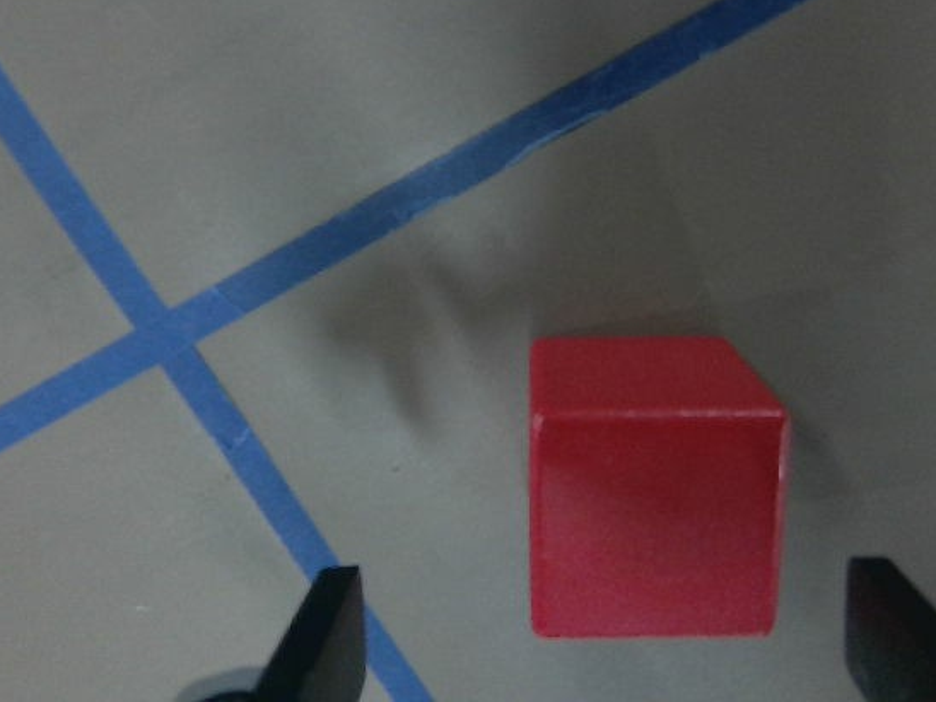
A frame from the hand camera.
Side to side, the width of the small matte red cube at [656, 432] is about 1.9 inches.
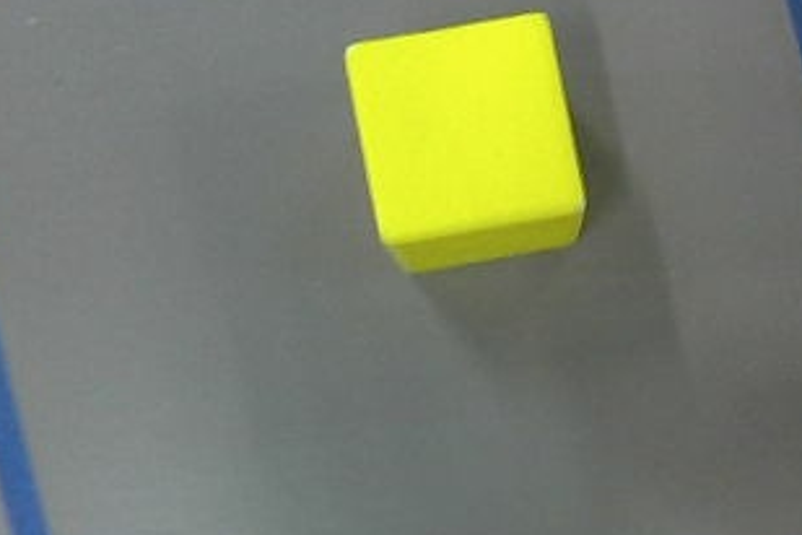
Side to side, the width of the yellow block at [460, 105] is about 1.9 inches.
